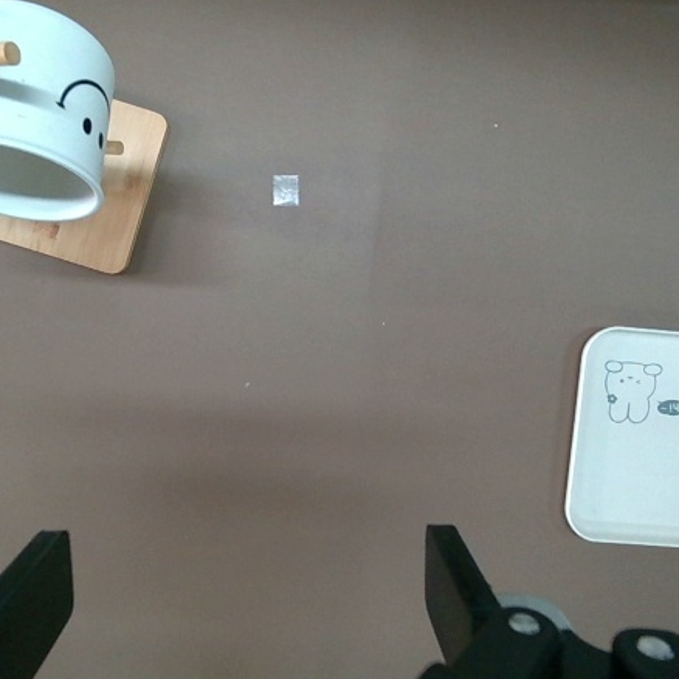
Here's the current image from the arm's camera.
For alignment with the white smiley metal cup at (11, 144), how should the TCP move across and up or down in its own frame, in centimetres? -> In the end effector's frame, pointing the fingers straight at the white smiley metal cup at (11, 144) calls for a shift of 12.2cm left and 13.1cm up.
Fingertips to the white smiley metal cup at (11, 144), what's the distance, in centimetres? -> The distance separating the white smiley metal cup at (11, 144) from the fingertips is 22.2cm.
